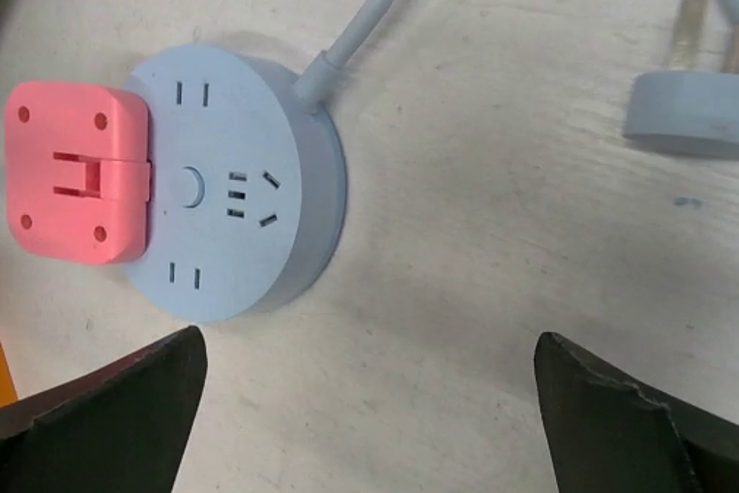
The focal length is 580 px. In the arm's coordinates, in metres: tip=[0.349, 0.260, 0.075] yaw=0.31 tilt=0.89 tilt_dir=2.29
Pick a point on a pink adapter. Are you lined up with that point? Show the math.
Pink adapter: pixel (78, 170)
Spot straight below the gripper: (449, 314)
Gap right in the picture: about -0.124 m
Gap up in the picture: about 0.050 m
Picture right, in the arm's axes = (cos(yaw), sin(yaw)) = (cos(0.31), sin(0.31)) = (0.952, 0.305)
Picture up, in the arm's axes = (-sin(yaw), cos(yaw)) = (-0.305, 0.952)
Move = gap right * picture right + gap up * picture up = -0.124 * (0.952, 0.305) + 0.050 * (-0.305, 0.952) = (-0.133, 0.010) m
Target = tip + move = (0.349, 0.260) + (-0.133, 0.010) = (0.216, 0.270) m
Distance to move = sqrt((-0.133)^2 + 0.010^2) = 0.133 m
Lined up (within 0.02 m)? 0.133 >= 0.02, so no
